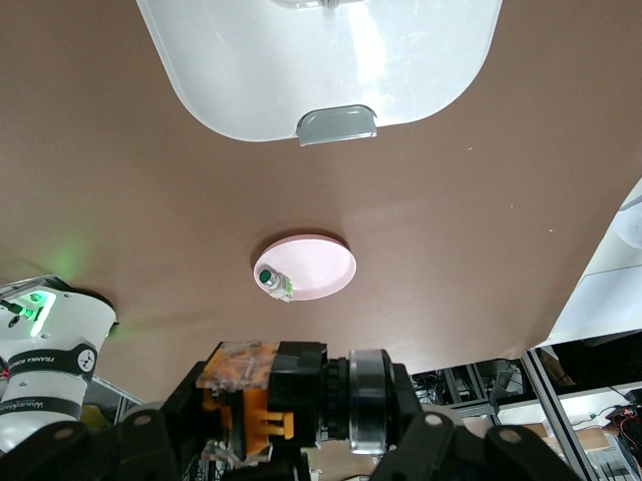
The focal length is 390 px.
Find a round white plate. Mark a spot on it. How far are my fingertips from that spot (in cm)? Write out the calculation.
Where the fingertips would meet: at (299, 391), depth ≈ 16.4 cm
Round white plate: at (317, 263), depth ≈ 70.2 cm
Ahead = object depth − fingertip depth = 70.2 − 16.4 = 53.8 cm
Right of the fingertips ≈ -0.2 cm
Down from the fingertips ≈ -2.9 cm
Total distance = √(ahead² + right² + down²) = √(53.8² + (-0.2)² + (-2.9)²) = 53.9 cm
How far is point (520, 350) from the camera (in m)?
1.159
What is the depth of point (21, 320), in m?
0.651
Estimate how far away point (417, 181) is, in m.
0.584
